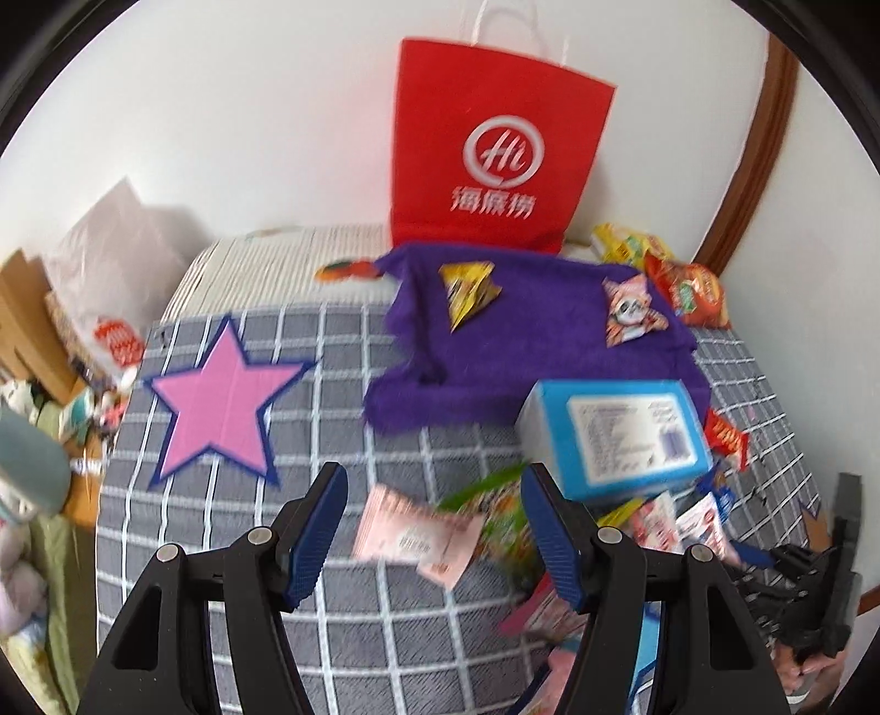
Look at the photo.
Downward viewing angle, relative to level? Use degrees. 49 deg
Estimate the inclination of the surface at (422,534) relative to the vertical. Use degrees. 81 deg
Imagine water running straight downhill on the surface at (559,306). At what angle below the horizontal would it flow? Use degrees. 3 deg
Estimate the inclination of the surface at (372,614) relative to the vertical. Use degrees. 90 deg
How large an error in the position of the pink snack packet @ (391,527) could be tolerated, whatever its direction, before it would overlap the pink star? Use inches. 2.9in
